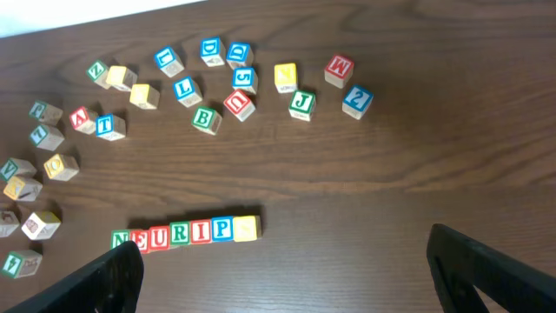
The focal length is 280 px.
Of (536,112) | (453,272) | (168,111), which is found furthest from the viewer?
(168,111)

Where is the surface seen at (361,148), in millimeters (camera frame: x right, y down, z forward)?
(118, -9, 386)

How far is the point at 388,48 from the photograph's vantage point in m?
0.409

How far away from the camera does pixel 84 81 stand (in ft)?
1.647

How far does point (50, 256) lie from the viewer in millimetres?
439

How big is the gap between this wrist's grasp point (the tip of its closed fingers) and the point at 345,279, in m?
0.301

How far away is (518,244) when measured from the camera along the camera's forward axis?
327 mm

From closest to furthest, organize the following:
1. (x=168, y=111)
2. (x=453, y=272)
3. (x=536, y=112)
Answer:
(x=453, y=272), (x=536, y=112), (x=168, y=111)

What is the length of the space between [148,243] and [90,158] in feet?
0.634

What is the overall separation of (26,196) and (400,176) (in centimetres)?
57.4

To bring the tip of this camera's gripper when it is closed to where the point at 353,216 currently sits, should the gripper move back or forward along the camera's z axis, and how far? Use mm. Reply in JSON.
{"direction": "forward", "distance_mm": 274}

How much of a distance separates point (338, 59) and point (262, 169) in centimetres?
18.5

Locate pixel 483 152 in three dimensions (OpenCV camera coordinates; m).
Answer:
(0.265, -0.003, 0.355)

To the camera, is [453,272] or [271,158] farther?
[271,158]

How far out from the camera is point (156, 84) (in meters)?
0.471

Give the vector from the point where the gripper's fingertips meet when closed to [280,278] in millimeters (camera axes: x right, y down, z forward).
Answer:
(7, 128, 275)

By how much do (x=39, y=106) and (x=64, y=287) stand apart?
544 mm

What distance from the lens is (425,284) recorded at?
0.337 meters

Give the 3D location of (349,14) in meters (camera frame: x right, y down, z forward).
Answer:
(0.115, -0.217, 0.433)

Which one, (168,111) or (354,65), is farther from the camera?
(168,111)

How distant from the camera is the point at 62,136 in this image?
479 millimetres

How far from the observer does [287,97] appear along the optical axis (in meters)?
0.422

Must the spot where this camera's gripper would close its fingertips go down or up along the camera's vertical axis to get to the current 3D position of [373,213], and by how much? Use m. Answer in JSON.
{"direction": "down", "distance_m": 0.041}

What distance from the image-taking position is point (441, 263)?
8.7 cm

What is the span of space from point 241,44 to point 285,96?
0.101 metres

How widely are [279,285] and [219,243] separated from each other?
0.328ft

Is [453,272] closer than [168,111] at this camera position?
Yes
